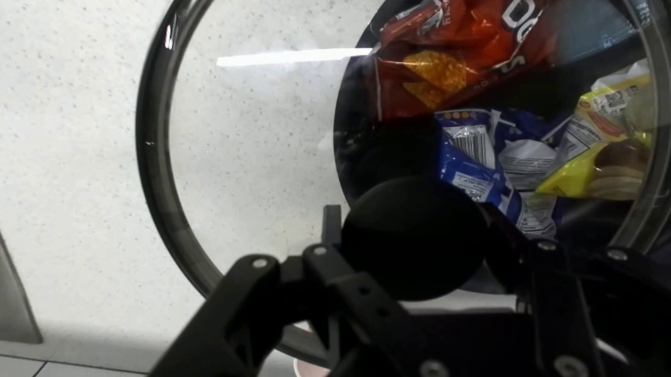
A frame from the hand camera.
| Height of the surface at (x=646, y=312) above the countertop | 9.2 inches |
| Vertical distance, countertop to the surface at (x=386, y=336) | 10.3 inches |
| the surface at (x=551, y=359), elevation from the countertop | 10.5 inches |
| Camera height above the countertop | 12.5 inches |
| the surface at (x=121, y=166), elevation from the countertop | 0.0 inches |
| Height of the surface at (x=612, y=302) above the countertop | 9.0 inches |
